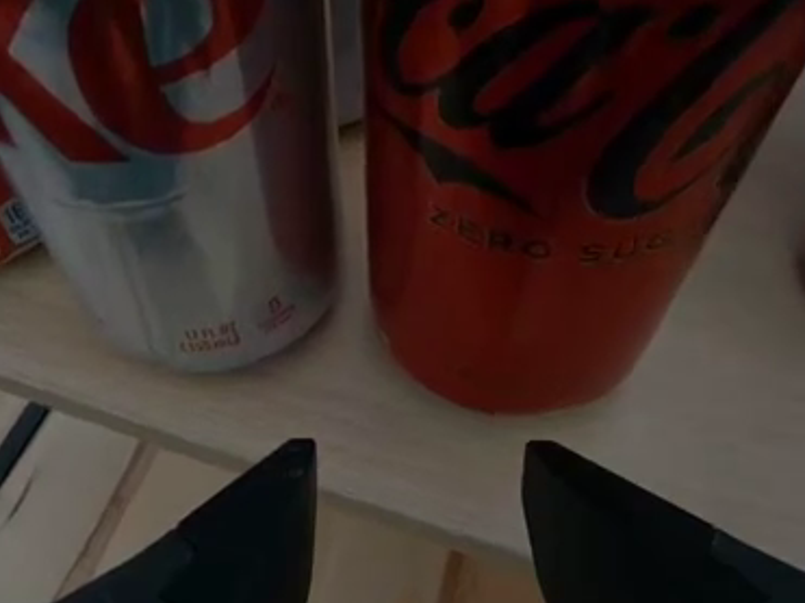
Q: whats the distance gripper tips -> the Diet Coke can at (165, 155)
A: 6.5 centimetres
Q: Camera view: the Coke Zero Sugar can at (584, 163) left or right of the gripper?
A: right
